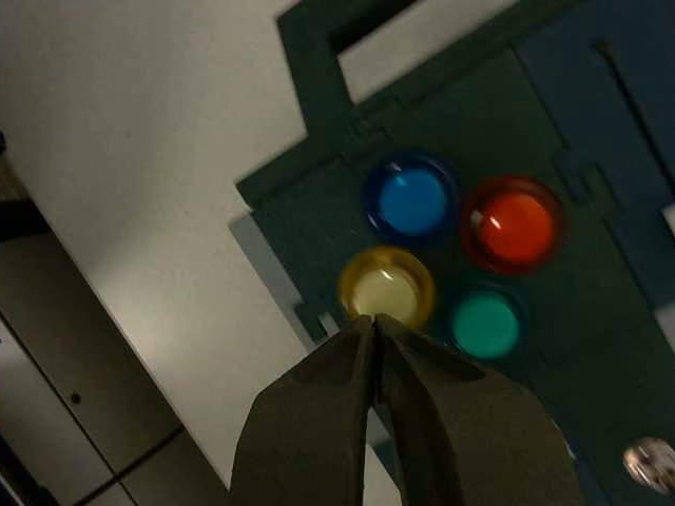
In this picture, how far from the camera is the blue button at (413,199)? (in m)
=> 0.138 metres
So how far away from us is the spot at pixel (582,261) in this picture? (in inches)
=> 5.6 inches
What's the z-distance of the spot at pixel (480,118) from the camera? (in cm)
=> 13.9 centimetres
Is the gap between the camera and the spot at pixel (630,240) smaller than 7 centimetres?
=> no
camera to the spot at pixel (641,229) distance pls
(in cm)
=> 13.8 centimetres
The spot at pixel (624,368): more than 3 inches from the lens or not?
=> yes
